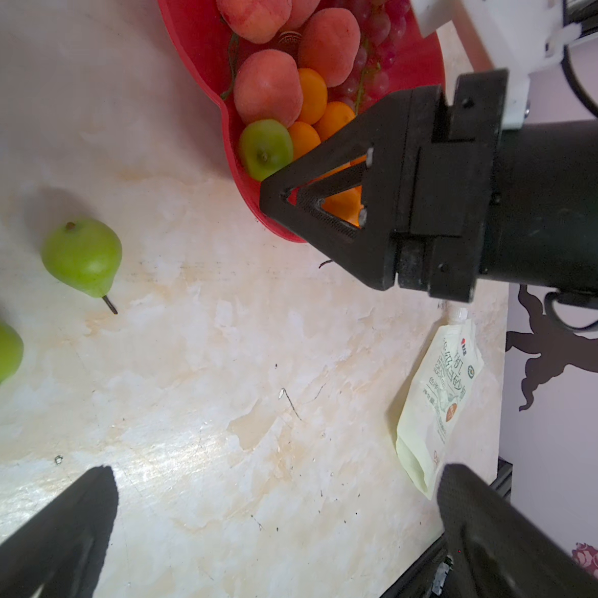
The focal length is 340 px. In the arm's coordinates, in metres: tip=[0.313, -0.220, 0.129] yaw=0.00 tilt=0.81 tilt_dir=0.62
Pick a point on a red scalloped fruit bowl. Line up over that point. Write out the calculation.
Red scalloped fruit bowl: at (417, 56)
Where the gripper would land: (126, 389)
Gap right in the image ≈ 0.221 m
Gap up in the image ≈ 0.228 m
Image right, in the arm's axes = (cos(yaw), sin(yaw)) = (cos(0.00), sin(0.00)) = (1.000, 0.000)
Image up, in the arm's axes = (-sin(yaw), cos(yaw)) = (0.000, 1.000)
Move = gap right × image right + gap up × image up = 0.221 × (1.000, 0.000) + 0.228 × (0.000, 1.000) = (0.221, 0.228) m
New position = tip + move = (0.313, -0.220) + (0.221, 0.228) = (0.534, 0.008) m
Length of the move = √(0.221² + 0.228²) = 0.318 m
Lined up before the move (within 0.02 m)? 0.318 ≥ 0.02, so no
